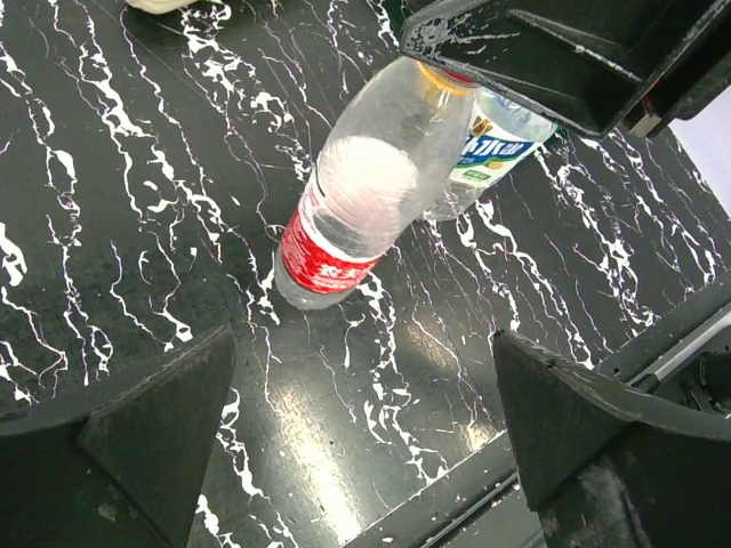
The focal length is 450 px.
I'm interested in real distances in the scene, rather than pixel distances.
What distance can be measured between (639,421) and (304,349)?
1.031 ft

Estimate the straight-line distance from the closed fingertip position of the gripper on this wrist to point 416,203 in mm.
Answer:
95

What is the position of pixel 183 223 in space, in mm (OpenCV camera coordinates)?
(-153, -46, 369)

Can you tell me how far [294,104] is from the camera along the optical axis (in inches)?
17.54

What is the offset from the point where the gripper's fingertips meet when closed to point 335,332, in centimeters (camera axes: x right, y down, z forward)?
(-2.5, 2.8, 23.4)

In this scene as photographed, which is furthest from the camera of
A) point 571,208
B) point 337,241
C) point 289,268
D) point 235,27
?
point 571,208

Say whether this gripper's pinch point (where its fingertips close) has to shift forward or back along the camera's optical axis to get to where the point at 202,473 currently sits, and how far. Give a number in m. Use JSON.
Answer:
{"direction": "back", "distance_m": 0.026}

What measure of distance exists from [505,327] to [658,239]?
0.937 ft

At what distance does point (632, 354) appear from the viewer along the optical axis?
496 millimetres

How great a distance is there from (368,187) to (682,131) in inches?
26.90

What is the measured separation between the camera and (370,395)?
0.376 m

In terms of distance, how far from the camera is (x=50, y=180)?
34.5 cm

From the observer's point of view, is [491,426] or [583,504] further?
[491,426]

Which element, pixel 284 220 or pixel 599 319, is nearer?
pixel 284 220

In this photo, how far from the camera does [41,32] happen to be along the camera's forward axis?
1.254 feet

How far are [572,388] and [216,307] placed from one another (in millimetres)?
311

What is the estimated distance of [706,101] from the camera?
5.76 inches

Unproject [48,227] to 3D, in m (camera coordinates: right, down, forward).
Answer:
(-0.241, -0.038, 0.334)

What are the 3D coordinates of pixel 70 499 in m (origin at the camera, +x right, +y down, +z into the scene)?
(-0.046, 0.035, 0.069)

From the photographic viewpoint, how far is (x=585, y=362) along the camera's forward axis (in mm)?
464

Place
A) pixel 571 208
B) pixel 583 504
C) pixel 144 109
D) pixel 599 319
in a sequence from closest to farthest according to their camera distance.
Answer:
1. pixel 583 504
2. pixel 144 109
3. pixel 599 319
4. pixel 571 208

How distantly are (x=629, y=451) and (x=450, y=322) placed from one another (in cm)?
35.5

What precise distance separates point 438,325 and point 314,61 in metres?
0.308

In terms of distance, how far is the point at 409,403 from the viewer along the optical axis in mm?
385

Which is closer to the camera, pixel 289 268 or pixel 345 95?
pixel 289 268

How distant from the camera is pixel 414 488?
36.4cm

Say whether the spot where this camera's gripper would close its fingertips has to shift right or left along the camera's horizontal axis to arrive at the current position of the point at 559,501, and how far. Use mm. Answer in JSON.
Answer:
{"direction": "right", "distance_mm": 45}
